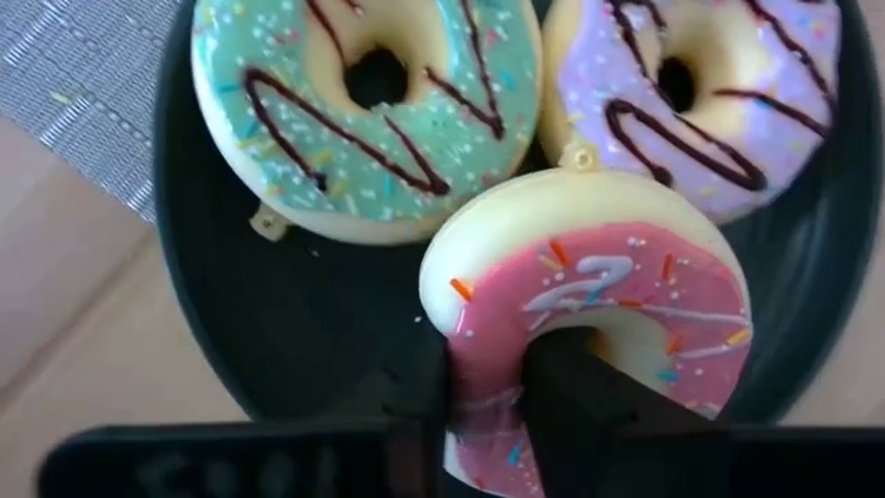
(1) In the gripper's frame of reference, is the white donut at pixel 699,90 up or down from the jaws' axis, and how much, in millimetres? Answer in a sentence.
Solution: The TCP, moving up or down in the tool frame to center on the white donut at pixel 699,90, needs to go 56 mm up.
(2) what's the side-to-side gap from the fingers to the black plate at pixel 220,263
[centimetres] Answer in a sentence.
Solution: In the left-right direction, the black plate at pixel 220,263 is displaced from the claw by 6.6 cm to the left.
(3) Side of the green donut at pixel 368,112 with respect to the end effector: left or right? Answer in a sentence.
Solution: Aligning the TCP with the green donut at pixel 368,112 requires a shift to the left.
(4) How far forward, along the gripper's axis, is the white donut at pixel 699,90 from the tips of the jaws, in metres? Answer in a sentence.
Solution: The approach depth from the fingertips to the white donut at pixel 699,90 is about 0.036 m.
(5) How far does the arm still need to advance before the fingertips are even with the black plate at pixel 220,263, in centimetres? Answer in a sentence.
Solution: To be level with the black plate at pixel 220,263, the gripper must still advance 0.6 cm.
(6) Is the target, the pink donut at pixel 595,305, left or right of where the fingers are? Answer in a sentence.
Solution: Compared with the jaws, the pink donut at pixel 595,305 is off to the right.
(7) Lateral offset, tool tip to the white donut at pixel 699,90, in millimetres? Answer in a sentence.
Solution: The left/right gap between the gripper fingers and the white donut at pixel 699,90 measures 61 mm to the right.
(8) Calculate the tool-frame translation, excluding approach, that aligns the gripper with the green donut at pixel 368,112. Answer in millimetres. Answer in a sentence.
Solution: The sideways and vertical offset from the gripper's axis to the green donut at pixel 368,112 is 28 mm to the left and 51 mm up.
